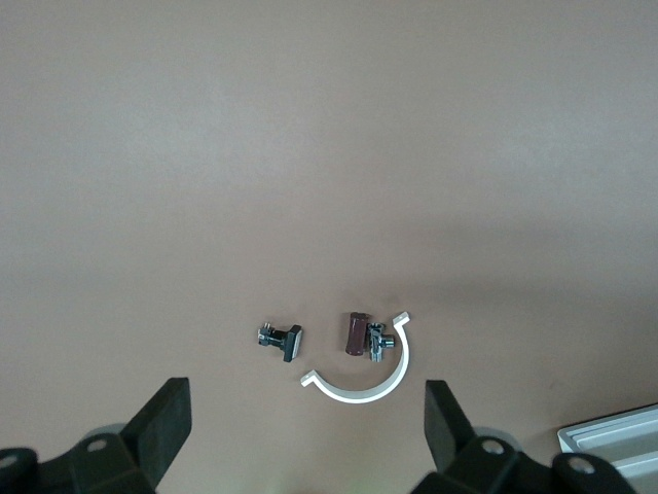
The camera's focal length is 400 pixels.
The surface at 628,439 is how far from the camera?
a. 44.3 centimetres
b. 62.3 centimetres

b. 62.3 centimetres

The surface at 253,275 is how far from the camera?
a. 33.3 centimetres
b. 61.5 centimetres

b. 61.5 centimetres

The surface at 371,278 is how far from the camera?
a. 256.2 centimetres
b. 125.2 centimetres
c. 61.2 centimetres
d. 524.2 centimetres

c. 61.2 centimetres

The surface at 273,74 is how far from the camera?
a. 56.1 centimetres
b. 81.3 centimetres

a. 56.1 centimetres

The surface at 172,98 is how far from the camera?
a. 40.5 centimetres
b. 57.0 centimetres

b. 57.0 centimetres

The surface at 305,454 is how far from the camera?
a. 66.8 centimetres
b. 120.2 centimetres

a. 66.8 centimetres

